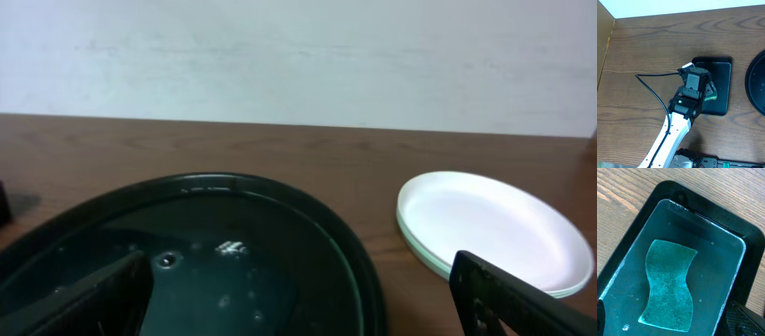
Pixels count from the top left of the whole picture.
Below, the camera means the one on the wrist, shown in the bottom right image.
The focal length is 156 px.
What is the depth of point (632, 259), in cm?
23.3
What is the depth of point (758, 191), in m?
0.302
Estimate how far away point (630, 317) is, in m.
0.217
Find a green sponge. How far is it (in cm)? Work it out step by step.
Pixel: (667, 287)
Endpoints: (664, 328), (674, 242)
Size in the image = √((674 − 664)² + (328 − 242)²) = 87 px
True size ≈ 11.3 cm
Distance = focal length × true size ÷ size in the image = 156 × 11.3 ÷ 87 = 20.3 cm
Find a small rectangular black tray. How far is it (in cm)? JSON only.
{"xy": [753, 239], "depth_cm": 24.7}
